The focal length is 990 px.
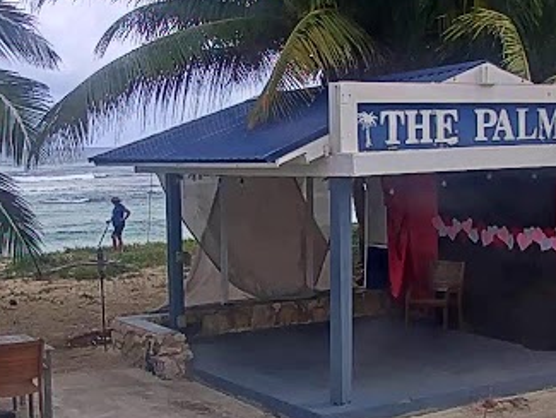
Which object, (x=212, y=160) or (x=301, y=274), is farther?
(x=301, y=274)

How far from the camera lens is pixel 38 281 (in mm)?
21912

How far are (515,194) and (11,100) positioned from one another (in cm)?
527

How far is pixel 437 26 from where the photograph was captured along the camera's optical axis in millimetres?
11383

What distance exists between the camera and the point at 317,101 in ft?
31.8

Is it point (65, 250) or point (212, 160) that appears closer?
point (212, 160)

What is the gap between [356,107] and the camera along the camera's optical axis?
25.2 ft

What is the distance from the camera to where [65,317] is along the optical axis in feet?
47.7

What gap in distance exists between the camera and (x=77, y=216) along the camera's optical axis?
47945 millimetres

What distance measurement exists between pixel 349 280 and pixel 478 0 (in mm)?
4324

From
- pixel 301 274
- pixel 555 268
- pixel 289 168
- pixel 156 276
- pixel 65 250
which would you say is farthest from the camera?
pixel 65 250

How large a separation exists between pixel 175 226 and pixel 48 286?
9.96m

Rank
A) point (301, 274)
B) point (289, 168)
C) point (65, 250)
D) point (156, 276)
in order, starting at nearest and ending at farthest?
point (289, 168) → point (301, 274) → point (156, 276) → point (65, 250)

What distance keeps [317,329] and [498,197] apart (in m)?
2.50

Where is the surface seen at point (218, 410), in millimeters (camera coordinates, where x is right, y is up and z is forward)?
(-509, -1702, 8379)

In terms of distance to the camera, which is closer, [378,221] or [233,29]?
[233,29]

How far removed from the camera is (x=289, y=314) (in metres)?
11.7

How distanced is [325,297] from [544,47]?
3.84 metres

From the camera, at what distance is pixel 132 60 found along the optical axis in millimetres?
10805

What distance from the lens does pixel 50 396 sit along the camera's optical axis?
316 inches

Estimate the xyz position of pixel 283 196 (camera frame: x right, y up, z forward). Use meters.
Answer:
(0.06, 0.16, 12.28)

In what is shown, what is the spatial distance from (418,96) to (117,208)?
18.5 metres

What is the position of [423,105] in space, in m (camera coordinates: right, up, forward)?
(1.16, 0.83, 8.03)
